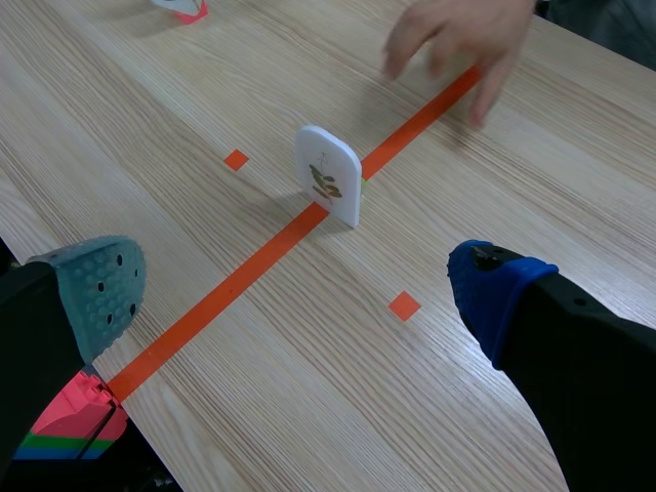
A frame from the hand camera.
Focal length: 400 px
Operator: Let me check the distance from the point at x=585, y=126 to the point at x=623, y=364. (in millimetres)
Robot: 425mm
Operator: Let me check the distance from the point at x=591, y=111 to the point at x=492, y=48. (in millimetres)
Robot: 150mm
Operator: Let me check the distance from the point at x=75, y=139 to the point at x=268, y=372. (in millimetres)
Robot: 327mm
Operator: Please tell me the depth of the point at x=75, y=139 as seen from the camera. (in millimetres)
Robot: 421mm
Operator: How much farther from the camera is the point at x=591, y=111 than the point at x=268, y=372? (in millimetres)
Robot: 104mm
